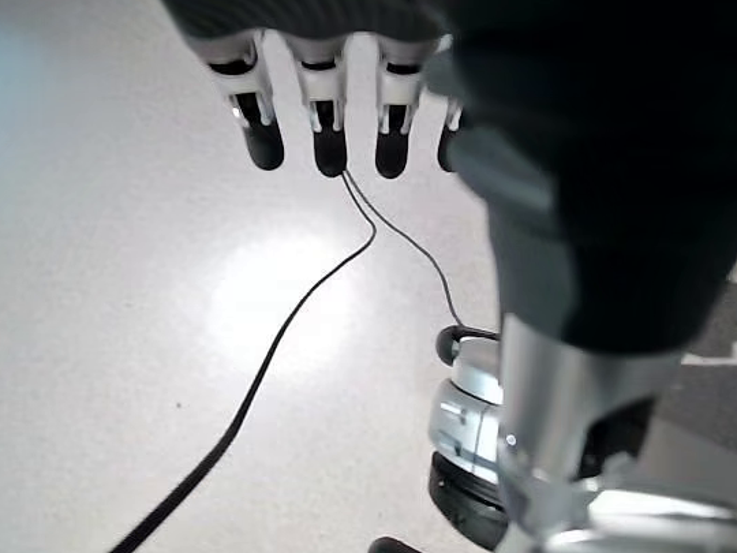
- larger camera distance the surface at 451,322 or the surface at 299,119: the surface at 299,119
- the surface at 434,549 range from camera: 50 cm
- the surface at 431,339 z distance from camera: 56 cm
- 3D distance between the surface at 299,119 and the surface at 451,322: 38 cm
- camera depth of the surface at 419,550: 50 cm
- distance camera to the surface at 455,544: 49 cm
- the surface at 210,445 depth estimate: 58 cm
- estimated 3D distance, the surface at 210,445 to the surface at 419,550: 31 cm
